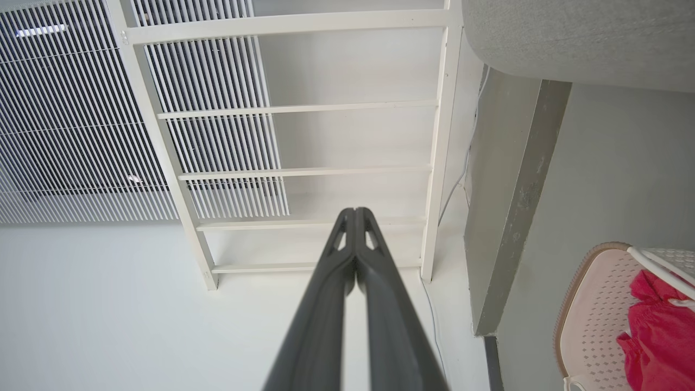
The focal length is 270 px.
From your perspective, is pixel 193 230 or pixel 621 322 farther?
pixel 193 230

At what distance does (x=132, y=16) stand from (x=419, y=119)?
90.6 centimetres

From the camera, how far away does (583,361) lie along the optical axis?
437 millimetres

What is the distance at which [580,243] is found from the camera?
560mm

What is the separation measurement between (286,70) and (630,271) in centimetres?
98.7

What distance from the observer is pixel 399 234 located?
1.049 m

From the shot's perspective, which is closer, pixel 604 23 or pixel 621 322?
pixel 604 23

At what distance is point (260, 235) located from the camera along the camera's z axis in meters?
1.135

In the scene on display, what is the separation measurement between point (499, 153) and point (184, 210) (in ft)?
3.352

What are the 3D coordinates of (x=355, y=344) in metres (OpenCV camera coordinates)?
(0.018, 0.536, 0.940)

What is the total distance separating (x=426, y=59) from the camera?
88.7cm

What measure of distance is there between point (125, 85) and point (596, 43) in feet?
3.806

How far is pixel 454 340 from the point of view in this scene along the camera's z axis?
93.7 cm

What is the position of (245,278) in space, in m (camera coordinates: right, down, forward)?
(-0.434, 0.355, 1.094)

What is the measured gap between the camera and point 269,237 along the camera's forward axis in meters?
1.133

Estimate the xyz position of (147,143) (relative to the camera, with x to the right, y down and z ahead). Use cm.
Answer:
(-75.1, -18.4, 95.7)

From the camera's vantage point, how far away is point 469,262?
3.247 ft

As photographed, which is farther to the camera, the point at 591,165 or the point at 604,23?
the point at 591,165

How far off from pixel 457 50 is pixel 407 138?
38.2cm

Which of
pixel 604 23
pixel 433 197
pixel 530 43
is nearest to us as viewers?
pixel 604 23

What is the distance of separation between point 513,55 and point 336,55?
0.716m

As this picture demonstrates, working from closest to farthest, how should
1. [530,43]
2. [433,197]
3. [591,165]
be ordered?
1. [530,43]
2. [591,165]
3. [433,197]

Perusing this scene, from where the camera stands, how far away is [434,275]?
3.305 ft
